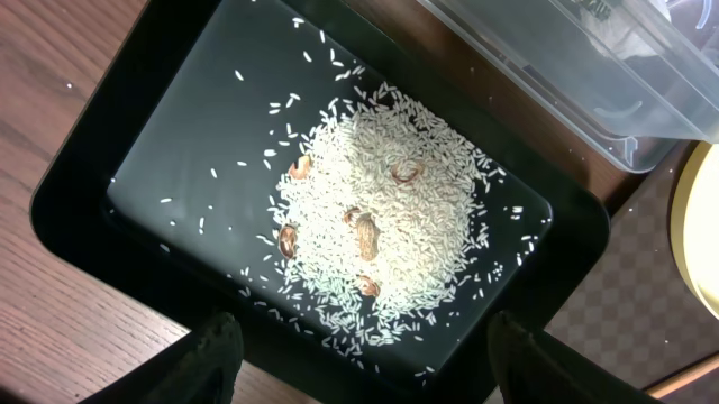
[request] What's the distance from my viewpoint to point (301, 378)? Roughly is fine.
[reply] 8 inches
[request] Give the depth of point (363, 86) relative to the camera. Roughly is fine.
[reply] 9 inches
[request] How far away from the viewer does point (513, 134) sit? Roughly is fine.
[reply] 8 inches
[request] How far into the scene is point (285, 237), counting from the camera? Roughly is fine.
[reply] 9 inches
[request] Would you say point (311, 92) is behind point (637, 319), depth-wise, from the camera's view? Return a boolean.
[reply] False
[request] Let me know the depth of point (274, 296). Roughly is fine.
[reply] 9 inches
